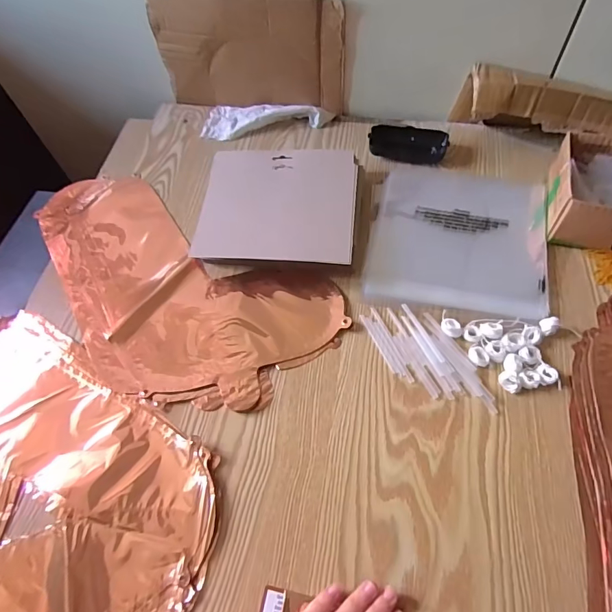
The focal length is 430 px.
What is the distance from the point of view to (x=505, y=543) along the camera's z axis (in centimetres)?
37.3

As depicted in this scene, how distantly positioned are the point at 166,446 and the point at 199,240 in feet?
0.836

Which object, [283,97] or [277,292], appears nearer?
[277,292]

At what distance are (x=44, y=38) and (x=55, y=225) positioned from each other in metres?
0.571

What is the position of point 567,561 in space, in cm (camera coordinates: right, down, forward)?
(22.3, 21.8, 36.3)

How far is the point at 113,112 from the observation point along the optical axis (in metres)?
1.095

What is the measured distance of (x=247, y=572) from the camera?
1.232 feet

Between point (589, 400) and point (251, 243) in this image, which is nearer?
point (589, 400)

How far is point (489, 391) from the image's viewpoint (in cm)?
43.9

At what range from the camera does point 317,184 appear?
0.578 meters

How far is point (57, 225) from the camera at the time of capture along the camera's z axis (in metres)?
0.620

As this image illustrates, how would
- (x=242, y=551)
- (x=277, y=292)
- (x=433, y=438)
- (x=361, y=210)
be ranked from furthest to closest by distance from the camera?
(x=361, y=210)
(x=277, y=292)
(x=433, y=438)
(x=242, y=551)

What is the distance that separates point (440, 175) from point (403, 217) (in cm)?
10.2

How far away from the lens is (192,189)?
632mm

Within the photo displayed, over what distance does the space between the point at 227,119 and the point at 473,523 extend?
2.146 feet

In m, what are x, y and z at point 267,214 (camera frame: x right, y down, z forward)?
(-0.052, -0.124, 0.574)

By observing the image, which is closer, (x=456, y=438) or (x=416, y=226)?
(x=456, y=438)

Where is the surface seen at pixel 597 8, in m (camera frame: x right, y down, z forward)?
(0.356, -0.364, 0.520)

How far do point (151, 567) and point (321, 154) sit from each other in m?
0.513

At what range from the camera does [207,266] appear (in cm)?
55.2

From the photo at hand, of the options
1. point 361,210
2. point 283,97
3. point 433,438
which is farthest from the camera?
point 283,97

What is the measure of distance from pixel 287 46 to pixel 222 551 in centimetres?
64.4

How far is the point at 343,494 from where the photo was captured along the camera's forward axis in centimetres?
40.3
